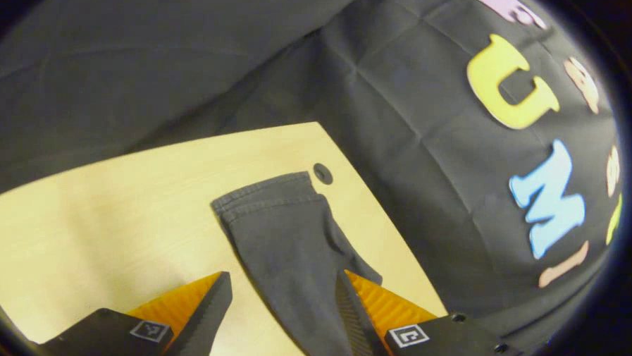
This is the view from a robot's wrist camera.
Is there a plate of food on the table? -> No, there is no plate of food on the table.
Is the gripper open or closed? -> The gripper is open.
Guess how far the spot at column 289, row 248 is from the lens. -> Approximately 31.1 centimetres
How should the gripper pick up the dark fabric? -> Pinch a fold gently and lift slowly.
